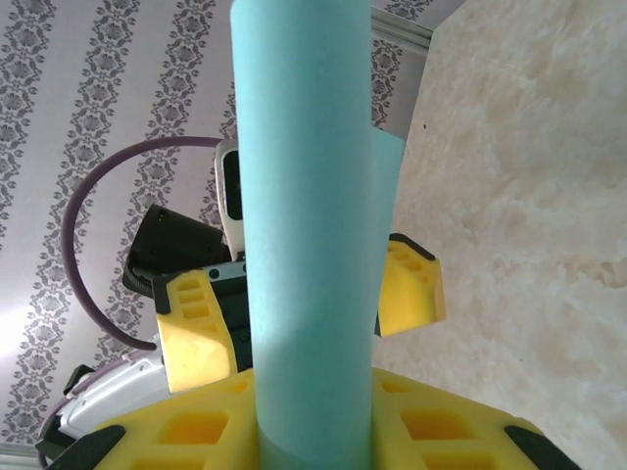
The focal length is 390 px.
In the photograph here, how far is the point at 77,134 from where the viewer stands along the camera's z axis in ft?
2.315

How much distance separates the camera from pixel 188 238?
278mm

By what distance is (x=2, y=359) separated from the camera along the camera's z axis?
28.65 inches

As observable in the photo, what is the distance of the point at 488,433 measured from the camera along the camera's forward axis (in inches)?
2.38

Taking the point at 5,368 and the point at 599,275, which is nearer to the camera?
the point at 599,275

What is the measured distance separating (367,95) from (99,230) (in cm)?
78.3

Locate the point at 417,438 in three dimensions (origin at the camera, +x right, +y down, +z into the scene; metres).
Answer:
(0.019, 0.036, 0.070)

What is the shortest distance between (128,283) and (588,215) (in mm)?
382

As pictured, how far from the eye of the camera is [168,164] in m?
0.725

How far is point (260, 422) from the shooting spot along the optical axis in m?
0.066

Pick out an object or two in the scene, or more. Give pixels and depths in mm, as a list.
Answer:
- paper [309,226]: 56 mm

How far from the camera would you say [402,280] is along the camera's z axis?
0.638 ft

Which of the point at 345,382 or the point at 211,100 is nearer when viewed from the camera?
the point at 345,382

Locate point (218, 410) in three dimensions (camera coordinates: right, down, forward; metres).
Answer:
(-0.017, 0.031, 0.069)

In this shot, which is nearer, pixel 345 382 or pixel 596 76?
pixel 345 382

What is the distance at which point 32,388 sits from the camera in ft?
2.439

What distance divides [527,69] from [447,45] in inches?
10.79

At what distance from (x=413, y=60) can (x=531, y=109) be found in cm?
42.2
